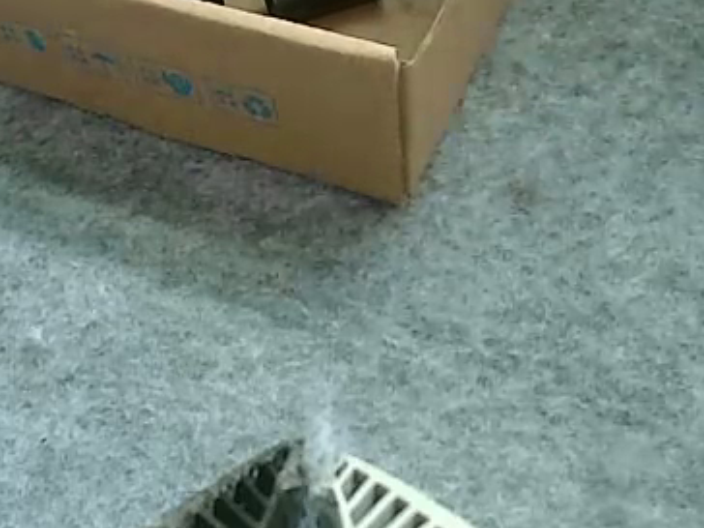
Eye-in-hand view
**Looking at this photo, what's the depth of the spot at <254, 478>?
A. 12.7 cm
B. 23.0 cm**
A

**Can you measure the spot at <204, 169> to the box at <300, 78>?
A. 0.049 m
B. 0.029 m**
A

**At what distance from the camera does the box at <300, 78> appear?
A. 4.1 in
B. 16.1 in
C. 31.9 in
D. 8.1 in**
D

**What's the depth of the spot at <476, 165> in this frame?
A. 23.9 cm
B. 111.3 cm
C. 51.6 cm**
A

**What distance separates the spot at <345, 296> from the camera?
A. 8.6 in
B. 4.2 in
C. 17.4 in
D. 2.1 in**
A

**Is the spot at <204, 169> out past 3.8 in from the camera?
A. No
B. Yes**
B

